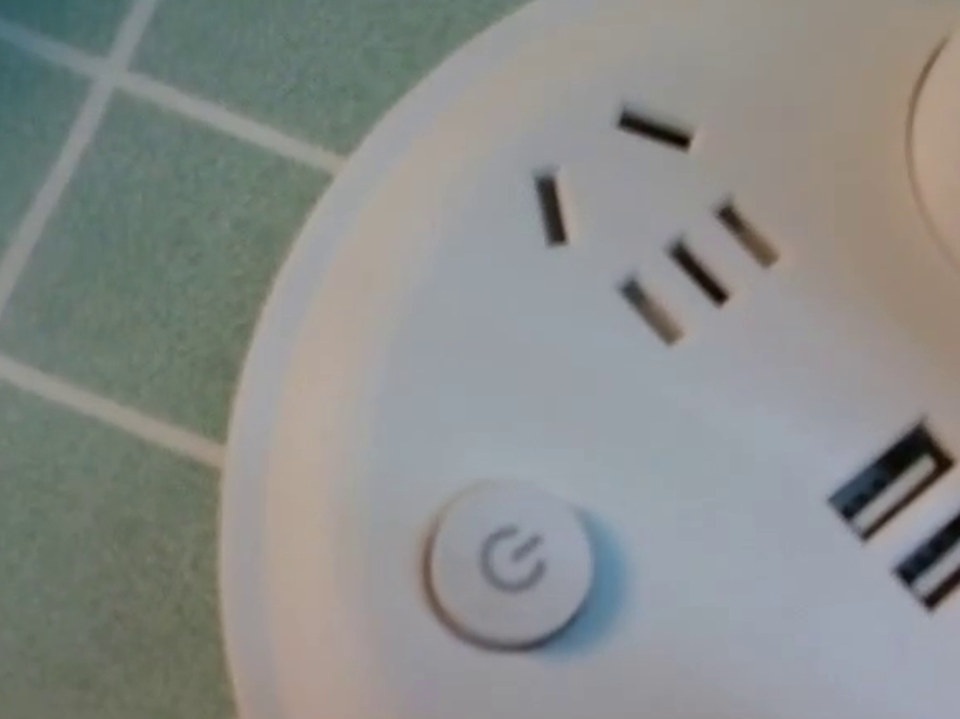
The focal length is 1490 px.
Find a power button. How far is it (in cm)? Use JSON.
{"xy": [512, 558], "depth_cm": 13.4}
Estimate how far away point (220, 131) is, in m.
0.177
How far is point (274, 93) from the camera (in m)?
0.179
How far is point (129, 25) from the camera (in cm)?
18.0
